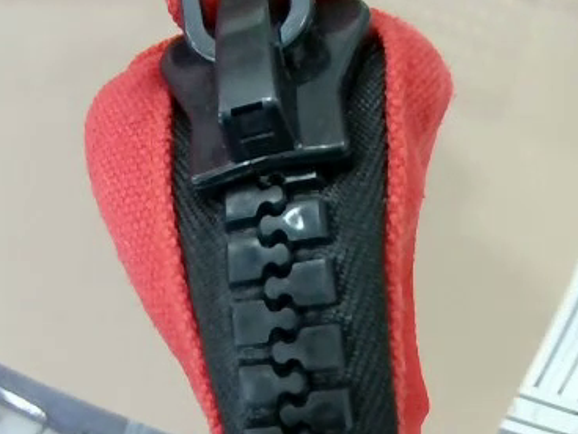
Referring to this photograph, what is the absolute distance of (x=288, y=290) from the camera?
70 mm

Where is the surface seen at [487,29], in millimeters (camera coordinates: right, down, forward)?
(137, -131, 365)

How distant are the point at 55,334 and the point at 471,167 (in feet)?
1.214

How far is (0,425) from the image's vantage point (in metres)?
1.674

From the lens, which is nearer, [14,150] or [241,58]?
[241,58]

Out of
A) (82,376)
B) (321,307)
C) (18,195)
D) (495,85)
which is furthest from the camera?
(82,376)

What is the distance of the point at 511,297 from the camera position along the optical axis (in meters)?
0.403

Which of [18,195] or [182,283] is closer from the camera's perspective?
[182,283]

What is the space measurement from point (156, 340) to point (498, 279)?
275mm

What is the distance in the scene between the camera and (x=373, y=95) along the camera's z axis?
8.2 centimetres

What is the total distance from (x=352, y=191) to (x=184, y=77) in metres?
0.031

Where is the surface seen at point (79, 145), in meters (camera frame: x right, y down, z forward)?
(-0.163, -0.058, 0.425)

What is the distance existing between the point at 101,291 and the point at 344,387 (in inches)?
16.36

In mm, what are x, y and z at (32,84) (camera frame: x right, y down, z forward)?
(-204, -110, 419)

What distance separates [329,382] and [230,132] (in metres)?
0.034

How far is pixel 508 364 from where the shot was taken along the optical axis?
1.357 feet

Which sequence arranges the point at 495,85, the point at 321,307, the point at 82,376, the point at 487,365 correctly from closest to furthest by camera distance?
the point at 321,307 → the point at 495,85 → the point at 487,365 → the point at 82,376

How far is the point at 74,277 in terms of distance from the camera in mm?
452

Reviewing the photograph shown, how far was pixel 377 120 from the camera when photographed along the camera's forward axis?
8.0 centimetres

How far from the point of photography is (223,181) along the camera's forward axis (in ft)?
0.241

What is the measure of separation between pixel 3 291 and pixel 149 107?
1.492 feet

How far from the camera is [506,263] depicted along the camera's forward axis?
39.8 centimetres

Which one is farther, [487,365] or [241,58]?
[487,365]
